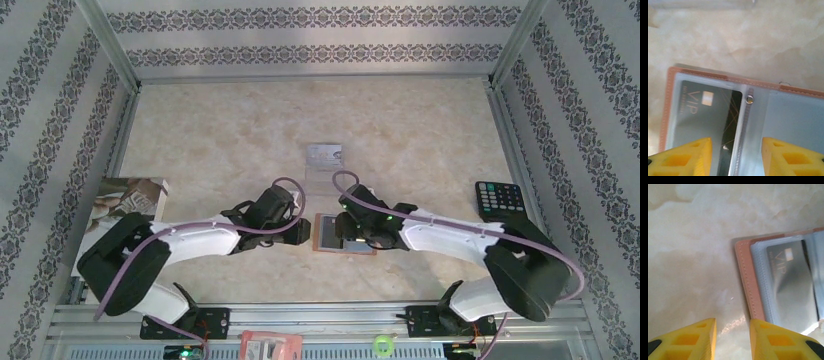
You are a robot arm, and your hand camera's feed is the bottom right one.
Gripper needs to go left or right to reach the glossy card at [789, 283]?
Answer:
Right.
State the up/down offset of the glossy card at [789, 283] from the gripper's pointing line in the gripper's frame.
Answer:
Up by 0.5 centimeters.
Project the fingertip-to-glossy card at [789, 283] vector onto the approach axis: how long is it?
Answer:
4.7 centimeters.
